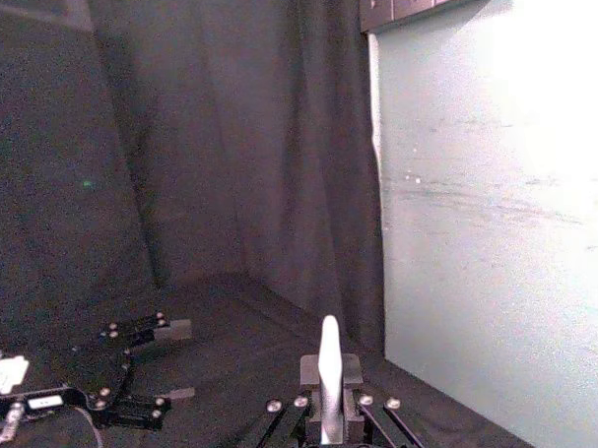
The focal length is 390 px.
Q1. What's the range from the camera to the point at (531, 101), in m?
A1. 0.576

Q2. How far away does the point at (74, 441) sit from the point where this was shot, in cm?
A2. 40.2

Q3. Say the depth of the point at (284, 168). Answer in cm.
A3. 83.2

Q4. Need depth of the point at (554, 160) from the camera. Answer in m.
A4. 0.567

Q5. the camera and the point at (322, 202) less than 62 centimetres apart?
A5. no

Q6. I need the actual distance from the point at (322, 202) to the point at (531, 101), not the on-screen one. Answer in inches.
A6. 17.1

